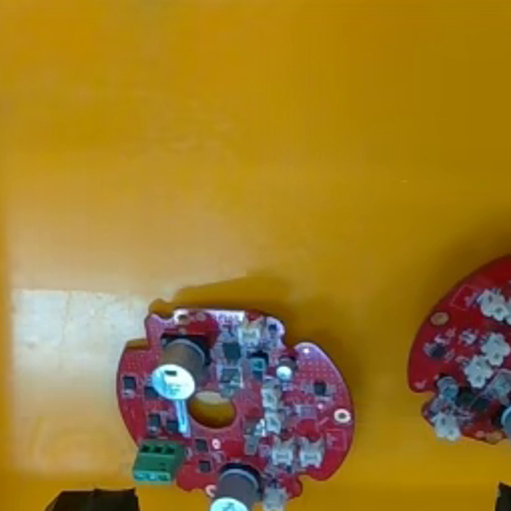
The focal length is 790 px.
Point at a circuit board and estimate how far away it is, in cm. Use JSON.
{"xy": [247, 397], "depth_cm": 28.9}
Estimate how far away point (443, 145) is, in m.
0.26
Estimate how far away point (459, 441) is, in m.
0.32
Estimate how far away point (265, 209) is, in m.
0.27
